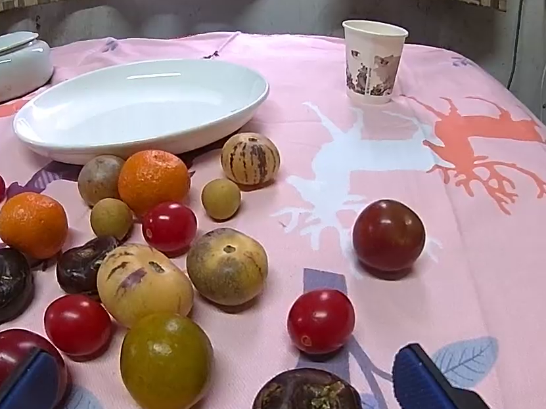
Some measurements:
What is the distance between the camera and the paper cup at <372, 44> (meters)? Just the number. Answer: 0.362
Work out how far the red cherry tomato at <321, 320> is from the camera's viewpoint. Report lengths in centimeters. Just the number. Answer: 16.7
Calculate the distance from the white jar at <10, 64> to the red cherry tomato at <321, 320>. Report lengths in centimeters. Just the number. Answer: 54.5
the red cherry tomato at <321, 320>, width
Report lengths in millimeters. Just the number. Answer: 30
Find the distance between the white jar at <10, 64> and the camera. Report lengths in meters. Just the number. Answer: 0.480
